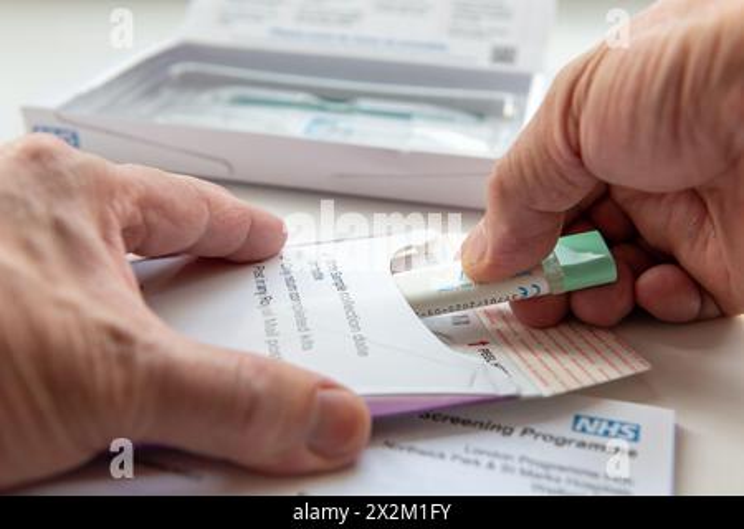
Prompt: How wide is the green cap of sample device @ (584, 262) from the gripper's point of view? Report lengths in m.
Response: Approx. 0.019 metres.

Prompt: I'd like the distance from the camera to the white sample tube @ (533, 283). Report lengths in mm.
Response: Approx. 339 millimetres.

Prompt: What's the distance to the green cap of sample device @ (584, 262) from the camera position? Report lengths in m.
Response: Approx. 0.342 metres.

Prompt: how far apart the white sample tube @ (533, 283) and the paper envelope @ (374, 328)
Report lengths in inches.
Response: Approx. 2.0 inches.

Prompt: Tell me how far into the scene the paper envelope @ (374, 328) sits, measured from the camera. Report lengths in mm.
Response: Approx. 321 millimetres.

